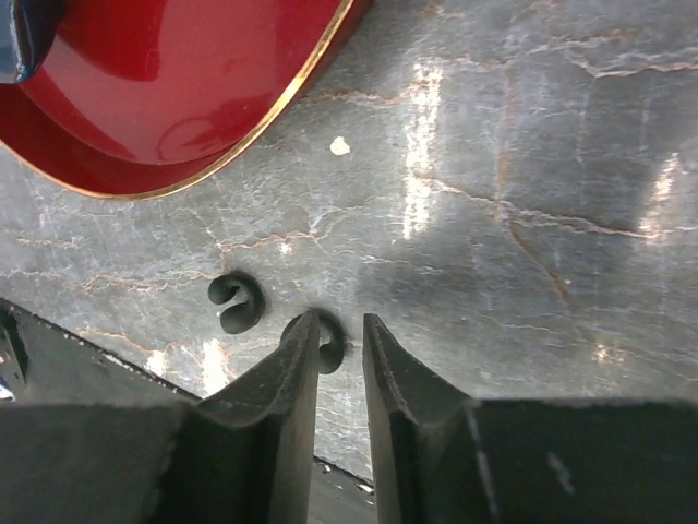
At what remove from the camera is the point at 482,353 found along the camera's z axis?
0.473ft

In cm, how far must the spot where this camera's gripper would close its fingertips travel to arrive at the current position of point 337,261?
2.5

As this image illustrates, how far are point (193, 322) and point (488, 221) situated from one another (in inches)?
6.32

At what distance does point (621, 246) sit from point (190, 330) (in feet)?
0.648

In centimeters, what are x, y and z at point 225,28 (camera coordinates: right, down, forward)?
(-4.2, -8.1, 14.6)

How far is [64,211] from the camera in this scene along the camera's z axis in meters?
0.249

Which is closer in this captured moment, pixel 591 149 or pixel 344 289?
pixel 591 149

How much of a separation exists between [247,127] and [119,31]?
73mm

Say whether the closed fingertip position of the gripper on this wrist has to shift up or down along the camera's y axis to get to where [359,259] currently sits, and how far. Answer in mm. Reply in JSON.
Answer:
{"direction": "up", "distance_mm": 22}

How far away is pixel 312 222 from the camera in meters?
0.161

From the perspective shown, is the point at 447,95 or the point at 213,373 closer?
the point at 447,95

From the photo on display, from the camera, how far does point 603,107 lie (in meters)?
0.104

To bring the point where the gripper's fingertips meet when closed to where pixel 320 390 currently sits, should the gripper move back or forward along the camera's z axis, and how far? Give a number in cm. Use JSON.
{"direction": "forward", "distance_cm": 4.2}

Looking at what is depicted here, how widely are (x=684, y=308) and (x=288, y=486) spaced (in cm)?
11.0

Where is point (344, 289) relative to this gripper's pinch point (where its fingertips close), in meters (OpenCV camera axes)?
(0.001, -0.010, 0.016)

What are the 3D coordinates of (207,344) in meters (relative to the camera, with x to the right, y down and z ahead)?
(-0.073, 0.043, 0.223)

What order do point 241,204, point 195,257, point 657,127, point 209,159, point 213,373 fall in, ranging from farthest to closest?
point 213,373
point 195,257
point 241,204
point 209,159
point 657,127

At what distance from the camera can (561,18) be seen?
10.2cm

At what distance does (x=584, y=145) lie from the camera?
10.9 cm

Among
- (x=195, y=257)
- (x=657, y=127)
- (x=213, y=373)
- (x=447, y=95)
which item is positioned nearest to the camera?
(x=657, y=127)

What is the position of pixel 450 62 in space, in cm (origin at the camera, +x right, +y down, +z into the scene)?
(2.9, -5.6, 11.8)

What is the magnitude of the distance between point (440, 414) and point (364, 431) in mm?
130

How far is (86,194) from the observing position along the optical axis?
0.592ft

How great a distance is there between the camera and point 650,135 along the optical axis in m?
0.101

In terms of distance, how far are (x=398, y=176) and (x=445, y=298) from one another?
44 millimetres

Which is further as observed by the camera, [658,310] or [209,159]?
[209,159]

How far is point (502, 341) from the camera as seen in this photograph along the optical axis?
13.9cm
